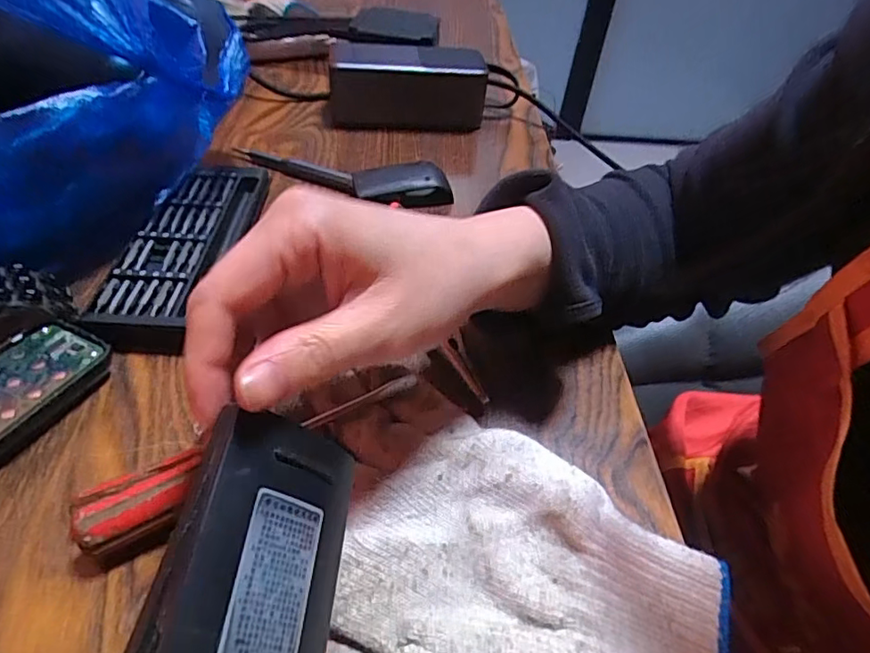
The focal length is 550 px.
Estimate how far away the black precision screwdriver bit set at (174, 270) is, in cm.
31.8
